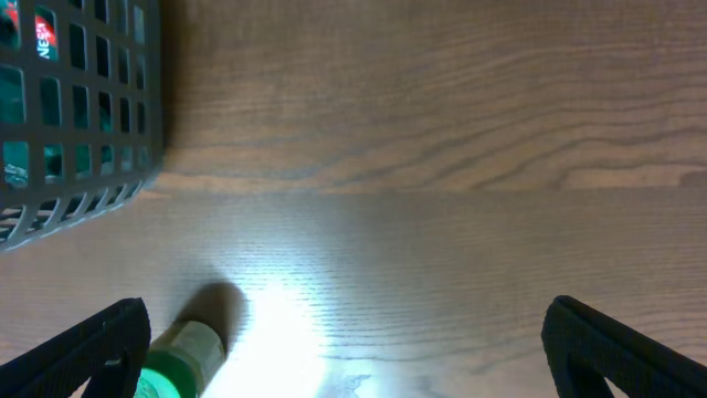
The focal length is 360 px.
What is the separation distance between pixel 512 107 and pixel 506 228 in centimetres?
10.8

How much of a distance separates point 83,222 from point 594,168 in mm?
489

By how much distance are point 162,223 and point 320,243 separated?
0.157 meters

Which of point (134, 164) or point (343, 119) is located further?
point (343, 119)

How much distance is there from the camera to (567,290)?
13.01 inches

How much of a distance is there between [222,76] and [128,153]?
0.355 feet

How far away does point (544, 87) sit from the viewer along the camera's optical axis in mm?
312

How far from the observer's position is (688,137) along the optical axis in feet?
1.012

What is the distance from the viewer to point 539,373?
0.341m

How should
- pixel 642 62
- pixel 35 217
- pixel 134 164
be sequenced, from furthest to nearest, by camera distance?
pixel 642 62 → pixel 134 164 → pixel 35 217

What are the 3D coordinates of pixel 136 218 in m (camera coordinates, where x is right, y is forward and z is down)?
(-0.211, 0.351, 0.021)

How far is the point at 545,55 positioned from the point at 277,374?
0.390 m

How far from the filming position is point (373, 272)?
0.341 meters

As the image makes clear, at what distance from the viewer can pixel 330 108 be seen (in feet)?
1.071

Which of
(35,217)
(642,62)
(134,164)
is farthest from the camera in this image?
(642,62)

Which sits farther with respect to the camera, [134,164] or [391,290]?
[391,290]

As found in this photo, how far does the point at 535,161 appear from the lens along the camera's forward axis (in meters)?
0.320

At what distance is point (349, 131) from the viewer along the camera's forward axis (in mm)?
328

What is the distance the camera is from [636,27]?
301 mm

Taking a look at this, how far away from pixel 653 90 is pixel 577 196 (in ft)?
0.357

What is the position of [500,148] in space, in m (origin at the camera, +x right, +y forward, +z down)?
(0.135, 0.320, -0.044)

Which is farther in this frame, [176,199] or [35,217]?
[176,199]

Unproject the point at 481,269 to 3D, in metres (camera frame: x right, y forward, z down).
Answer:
(0.122, 0.334, 0.067)
